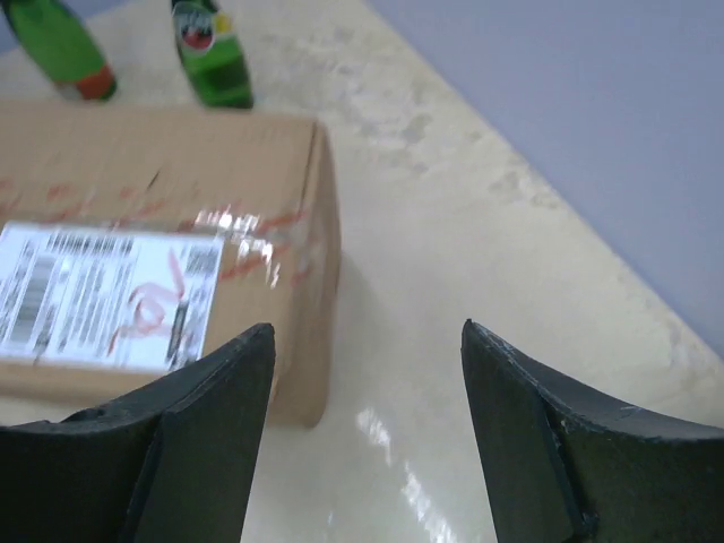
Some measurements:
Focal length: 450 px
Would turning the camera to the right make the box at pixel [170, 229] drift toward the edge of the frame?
Yes
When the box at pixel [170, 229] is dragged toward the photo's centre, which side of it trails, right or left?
Left
